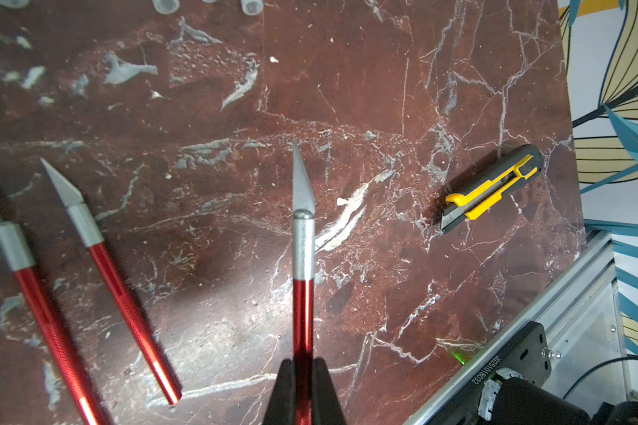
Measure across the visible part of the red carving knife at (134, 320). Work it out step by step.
True size ~ 13.2 cm
Opposite edges: (58, 171), (176, 402)
Apparent size = sqrt((176 - 58)**2 + (402 - 171)**2) = 259 px
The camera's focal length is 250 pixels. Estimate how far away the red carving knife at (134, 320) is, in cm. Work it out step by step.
Depth = focal length * true size / apparent size = 250 * 13.2 / 259 = 12.7 cm
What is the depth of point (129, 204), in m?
0.138
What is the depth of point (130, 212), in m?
0.139
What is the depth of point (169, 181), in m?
0.145
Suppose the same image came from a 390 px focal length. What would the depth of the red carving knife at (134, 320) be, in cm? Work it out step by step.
Depth = focal length * true size / apparent size = 390 * 13.2 / 259 = 19.9 cm
